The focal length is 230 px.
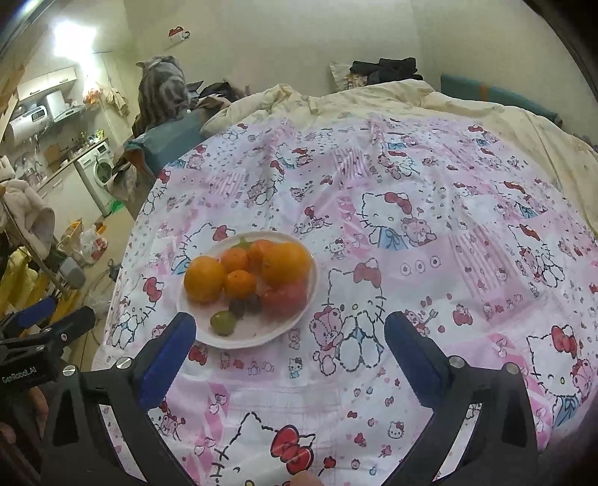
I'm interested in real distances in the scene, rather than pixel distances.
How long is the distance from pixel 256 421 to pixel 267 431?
0.017 metres

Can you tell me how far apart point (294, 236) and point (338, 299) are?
0.446 feet

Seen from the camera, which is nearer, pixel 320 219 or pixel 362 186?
pixel 320 219

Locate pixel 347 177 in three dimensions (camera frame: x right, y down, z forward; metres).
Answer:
(0.117, -0.146, 0.445)

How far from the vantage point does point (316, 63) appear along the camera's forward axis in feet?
3.915

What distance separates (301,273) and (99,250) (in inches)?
77.43

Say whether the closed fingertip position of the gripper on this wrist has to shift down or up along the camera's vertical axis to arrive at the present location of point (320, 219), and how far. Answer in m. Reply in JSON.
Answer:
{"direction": "up", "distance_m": 0.086}

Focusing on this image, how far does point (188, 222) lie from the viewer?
0.426 m

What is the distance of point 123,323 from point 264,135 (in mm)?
615

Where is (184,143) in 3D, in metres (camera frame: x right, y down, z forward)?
(-0.346, -0.347, 0.644)

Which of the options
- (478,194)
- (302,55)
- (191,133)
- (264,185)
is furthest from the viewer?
(302,55)

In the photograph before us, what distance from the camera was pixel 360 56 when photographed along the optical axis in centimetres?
112.6

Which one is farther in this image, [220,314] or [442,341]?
[220,314]

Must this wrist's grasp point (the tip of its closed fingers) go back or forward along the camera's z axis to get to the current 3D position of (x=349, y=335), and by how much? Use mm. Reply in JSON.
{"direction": "forward", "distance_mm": 89}

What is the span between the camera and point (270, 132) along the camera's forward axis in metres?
0.630

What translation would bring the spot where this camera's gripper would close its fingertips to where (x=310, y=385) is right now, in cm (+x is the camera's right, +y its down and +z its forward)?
(1.9, 9.9, 7.1)

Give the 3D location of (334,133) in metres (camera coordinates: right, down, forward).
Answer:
(0.138, -0.358, 0.643)

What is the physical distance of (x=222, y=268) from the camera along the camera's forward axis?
300 mm

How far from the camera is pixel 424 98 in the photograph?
2.810ft

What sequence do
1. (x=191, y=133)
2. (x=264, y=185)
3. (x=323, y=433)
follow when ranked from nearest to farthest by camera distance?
1. (x=323, y=433)
2. (x=264, y=185)
3. (x=191, y=133)

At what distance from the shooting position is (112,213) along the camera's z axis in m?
2.051

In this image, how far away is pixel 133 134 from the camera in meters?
0.789

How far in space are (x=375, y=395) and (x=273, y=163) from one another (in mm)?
474

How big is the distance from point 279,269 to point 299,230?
0.121m

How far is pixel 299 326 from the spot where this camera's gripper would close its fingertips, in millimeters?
136

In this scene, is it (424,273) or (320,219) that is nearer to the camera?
(424,273)

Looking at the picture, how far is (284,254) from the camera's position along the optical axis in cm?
27.4
